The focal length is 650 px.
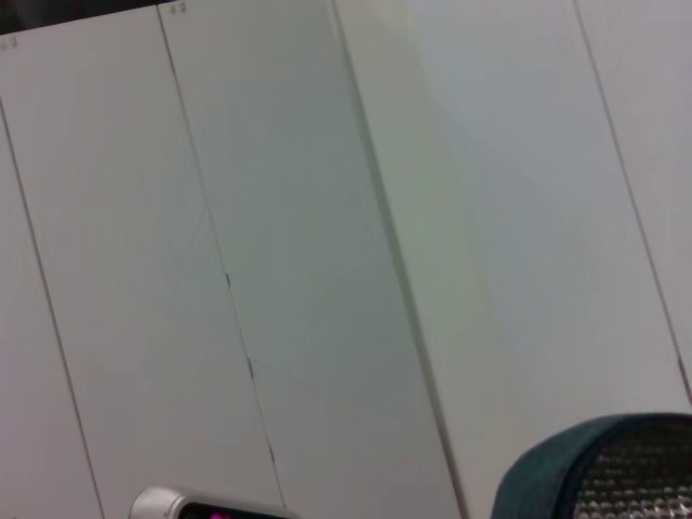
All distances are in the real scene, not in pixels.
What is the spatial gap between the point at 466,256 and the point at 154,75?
921mm

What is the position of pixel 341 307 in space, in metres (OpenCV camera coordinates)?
(-0.028, 0.106, 1.516)

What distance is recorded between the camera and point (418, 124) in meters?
1.158

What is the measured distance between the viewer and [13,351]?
1445mm

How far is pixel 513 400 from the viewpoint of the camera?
3.331 ft

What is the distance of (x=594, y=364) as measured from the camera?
769 mm

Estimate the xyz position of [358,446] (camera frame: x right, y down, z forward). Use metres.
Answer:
(0.012, 0.411, 1.464)

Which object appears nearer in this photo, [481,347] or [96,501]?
[481,347]

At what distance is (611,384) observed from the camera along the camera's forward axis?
0.743 m

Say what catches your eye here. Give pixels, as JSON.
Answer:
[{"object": "bag", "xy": [606, 465]}]

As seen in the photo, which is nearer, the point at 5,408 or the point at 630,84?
the point at 630,84

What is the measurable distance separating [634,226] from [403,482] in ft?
3.197

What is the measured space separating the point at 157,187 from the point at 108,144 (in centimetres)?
14.9

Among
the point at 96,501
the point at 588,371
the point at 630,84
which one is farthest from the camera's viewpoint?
the point at 96,501

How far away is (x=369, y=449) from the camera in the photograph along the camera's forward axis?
1464 mm

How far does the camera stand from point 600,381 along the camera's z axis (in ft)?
2.496

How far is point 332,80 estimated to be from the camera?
5.182ft

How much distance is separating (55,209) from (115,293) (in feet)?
0.777
